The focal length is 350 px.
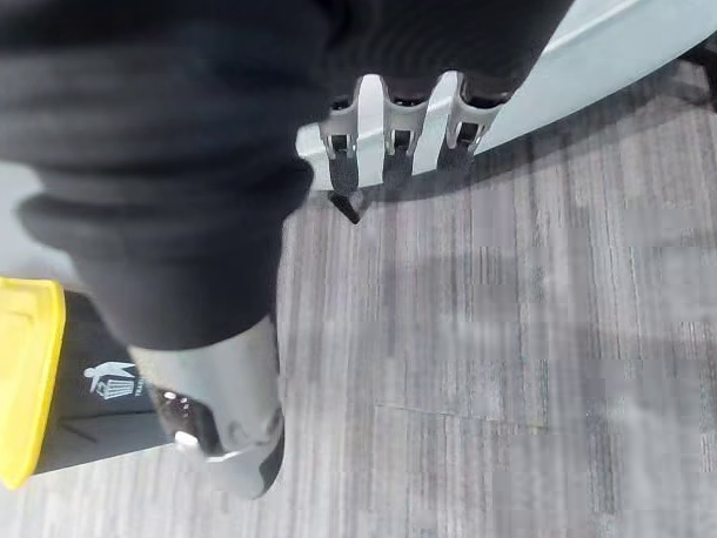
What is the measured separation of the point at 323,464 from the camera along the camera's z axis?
70.9 centimetres

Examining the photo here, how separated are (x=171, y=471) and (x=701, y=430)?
1133mm

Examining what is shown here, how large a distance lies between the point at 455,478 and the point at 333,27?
662 millimetres

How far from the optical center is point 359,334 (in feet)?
2.434

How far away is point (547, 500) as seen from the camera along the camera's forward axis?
499 millimetres

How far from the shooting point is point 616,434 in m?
0.479

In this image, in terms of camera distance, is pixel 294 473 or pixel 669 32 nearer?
pixel 669 32

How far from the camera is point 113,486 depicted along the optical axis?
3.589 ft

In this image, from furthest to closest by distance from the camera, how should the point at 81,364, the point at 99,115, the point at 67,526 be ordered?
the point at 67,526
the point at 81,364
the point at 99,115

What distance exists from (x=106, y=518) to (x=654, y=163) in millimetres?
1639

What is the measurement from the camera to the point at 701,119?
51.7 centimetres

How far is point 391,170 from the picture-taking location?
0.169 meters

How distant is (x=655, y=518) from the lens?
0.434 metres

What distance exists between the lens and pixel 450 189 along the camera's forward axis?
70.9 centimetres

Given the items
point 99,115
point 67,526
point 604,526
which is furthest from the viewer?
point 67,526

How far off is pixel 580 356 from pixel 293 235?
0.678 meters

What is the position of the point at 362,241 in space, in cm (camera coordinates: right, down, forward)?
(0.7, -6.2, 80.0)

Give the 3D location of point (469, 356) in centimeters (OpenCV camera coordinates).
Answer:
(18.8, 15.0, 61.0)

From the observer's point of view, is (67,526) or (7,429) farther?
(67,526)

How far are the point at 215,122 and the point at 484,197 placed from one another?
2.235 feet

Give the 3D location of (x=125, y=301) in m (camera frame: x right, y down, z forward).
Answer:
(-0.033, 0.005, 0.050)

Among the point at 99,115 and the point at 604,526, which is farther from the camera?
the point at 604,526
